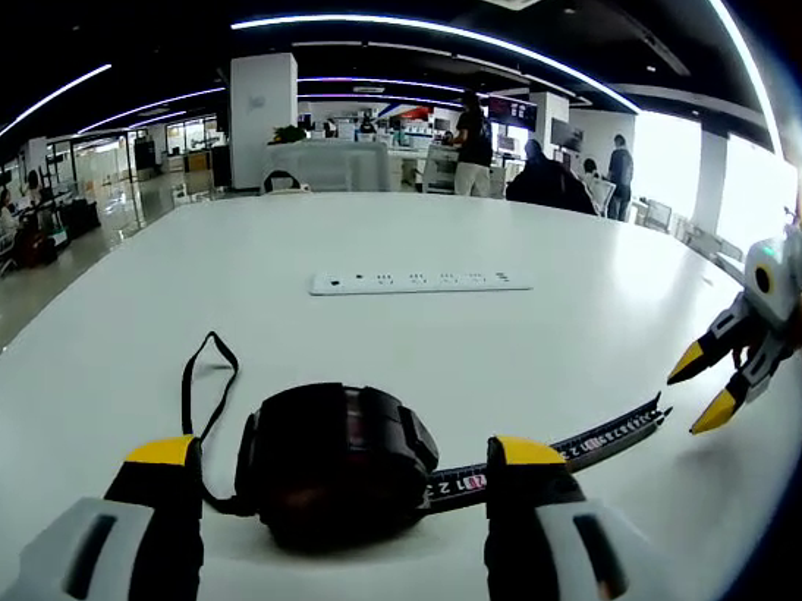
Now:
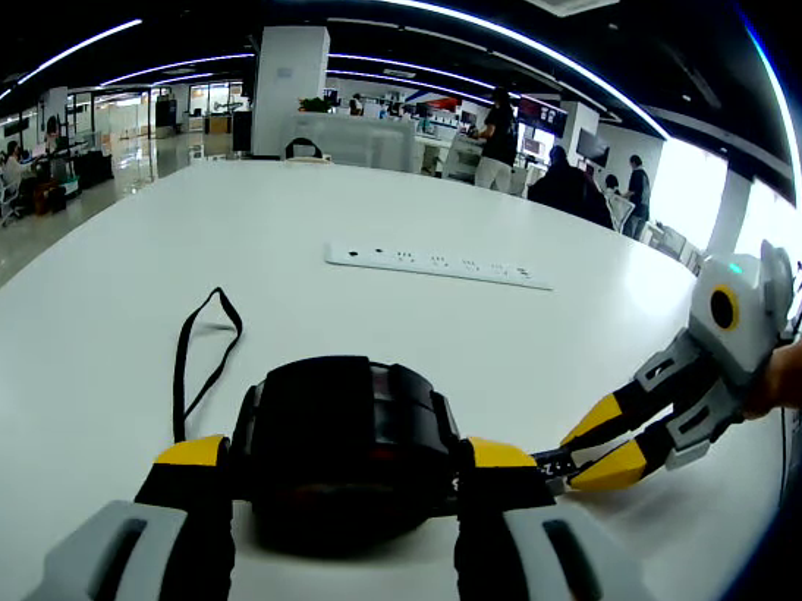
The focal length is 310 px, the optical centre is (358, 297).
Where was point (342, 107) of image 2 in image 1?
[316, 131]
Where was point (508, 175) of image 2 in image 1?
[486, 176]
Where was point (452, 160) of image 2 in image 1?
[430, 170]
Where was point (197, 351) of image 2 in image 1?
[200, 390]
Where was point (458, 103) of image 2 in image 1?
[429, 111]
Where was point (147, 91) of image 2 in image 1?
[124, 135]
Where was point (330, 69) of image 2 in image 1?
[301, 94]
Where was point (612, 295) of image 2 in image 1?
[596, 283]
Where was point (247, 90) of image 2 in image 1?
[221, 124]
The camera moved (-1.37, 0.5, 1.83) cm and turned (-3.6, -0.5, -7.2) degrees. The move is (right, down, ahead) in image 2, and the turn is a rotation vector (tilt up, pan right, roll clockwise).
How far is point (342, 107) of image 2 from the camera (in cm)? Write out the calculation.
In image 1: (316, 131)
Lens distortion: too large to triangulate
Depth ≈ 493.7 cm
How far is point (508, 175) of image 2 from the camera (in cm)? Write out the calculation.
In image 1: (486, 176)
Lens distortion: too large to triangulate
Depth ≈ 244.8 cm
